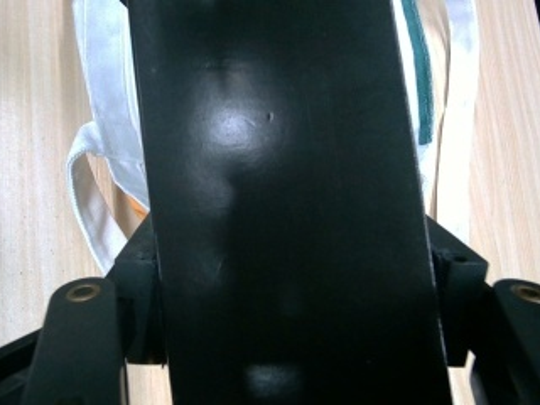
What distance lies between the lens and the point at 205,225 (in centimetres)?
7.1

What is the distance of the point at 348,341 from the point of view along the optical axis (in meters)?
0.071

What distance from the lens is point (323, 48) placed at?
75 mm

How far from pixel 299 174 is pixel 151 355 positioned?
0.048 meters

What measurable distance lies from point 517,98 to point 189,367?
43.6 centimetres

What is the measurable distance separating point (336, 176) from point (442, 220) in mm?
293

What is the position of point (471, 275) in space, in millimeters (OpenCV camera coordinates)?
(40, 15, 75)

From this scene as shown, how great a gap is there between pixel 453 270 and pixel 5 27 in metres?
0.303

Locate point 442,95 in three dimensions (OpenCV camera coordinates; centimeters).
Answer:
(16.3, -10.2, 35.7)

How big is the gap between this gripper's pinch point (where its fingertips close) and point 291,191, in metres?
0.042

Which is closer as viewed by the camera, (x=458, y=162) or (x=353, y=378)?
(x=353, y=378)

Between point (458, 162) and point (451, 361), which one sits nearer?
point (451, 361)

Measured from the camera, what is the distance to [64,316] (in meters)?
0.060

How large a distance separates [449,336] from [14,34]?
303mm

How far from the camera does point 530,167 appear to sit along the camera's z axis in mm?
377

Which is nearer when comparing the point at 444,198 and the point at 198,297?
the point at 198,297

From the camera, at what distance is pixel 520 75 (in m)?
0.394

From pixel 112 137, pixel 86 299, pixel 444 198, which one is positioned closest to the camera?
pixel 86 299

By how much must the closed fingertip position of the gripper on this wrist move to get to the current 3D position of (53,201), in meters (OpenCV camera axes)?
(-0.145, -0.009, 0.119)

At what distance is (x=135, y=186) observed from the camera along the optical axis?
199 millimetres

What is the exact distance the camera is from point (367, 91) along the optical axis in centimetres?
7.5

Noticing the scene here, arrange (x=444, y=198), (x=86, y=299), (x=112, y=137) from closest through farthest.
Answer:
1. (x=86, y=299)
2. (x=112, y=137)
3. (x=444, y=198)

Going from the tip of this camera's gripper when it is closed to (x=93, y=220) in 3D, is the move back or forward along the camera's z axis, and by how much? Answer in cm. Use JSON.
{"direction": "forward", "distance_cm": 8.9}

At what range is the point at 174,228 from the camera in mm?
71

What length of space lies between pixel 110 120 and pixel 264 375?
0.185 metres

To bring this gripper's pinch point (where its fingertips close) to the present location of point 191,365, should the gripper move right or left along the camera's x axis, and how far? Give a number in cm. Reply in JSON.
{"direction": "left", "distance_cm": 1.7}

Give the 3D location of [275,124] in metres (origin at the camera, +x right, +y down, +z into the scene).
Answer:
(0.001, -0.016, 0.073)
